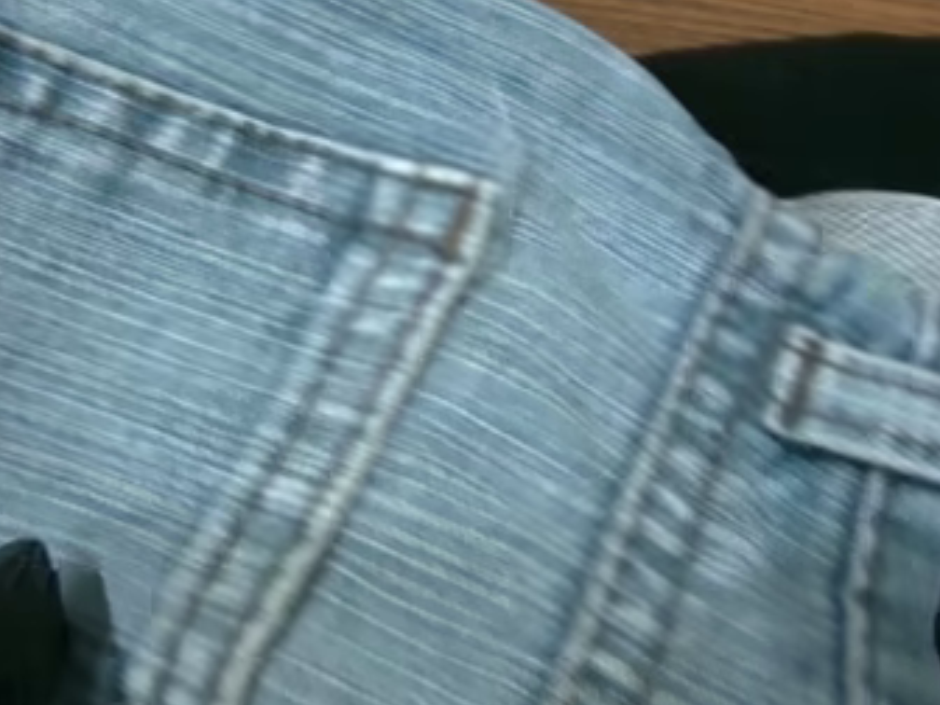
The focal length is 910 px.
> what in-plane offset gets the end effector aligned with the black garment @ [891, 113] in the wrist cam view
2.4 inches right and 1.2 inches up.
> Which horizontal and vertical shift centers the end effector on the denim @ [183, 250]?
1.5 inches left and 1.0 inches up.
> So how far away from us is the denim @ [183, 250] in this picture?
Approximately 4.3 inches.
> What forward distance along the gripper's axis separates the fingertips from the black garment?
Approximately 2.7 inches.
